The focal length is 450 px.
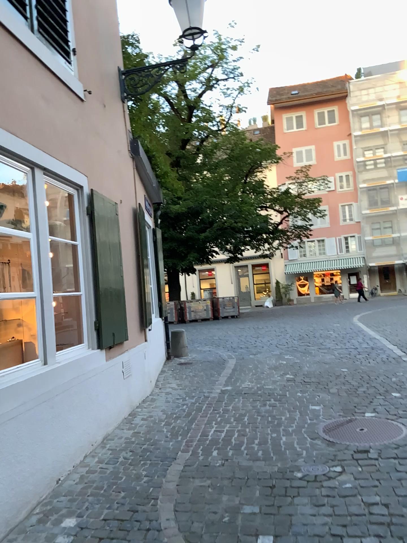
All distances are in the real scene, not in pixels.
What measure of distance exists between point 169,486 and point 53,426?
90 cm

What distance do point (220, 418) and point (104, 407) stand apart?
3.65ft

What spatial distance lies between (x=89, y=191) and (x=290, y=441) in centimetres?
282

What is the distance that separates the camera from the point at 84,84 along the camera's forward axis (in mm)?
4367

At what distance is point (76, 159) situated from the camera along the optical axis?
4.02 m

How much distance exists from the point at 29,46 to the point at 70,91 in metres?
0.71

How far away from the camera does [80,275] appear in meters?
4.00

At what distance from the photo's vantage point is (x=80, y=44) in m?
4.40

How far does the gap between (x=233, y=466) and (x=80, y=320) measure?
1.74 metres

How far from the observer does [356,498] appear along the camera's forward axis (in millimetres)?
2662

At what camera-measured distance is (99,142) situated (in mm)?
4715

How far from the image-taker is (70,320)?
12.3 ft

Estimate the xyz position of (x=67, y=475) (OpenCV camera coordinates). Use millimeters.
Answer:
(-962, 1495, 3217)

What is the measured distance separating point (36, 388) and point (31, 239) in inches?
42.1

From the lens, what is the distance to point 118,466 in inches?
132

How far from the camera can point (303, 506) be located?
2.62 meters

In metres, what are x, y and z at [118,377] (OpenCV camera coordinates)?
(-0.85, 1.13, 4.55)

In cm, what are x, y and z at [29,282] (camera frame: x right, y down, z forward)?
(-128, 12, 335)
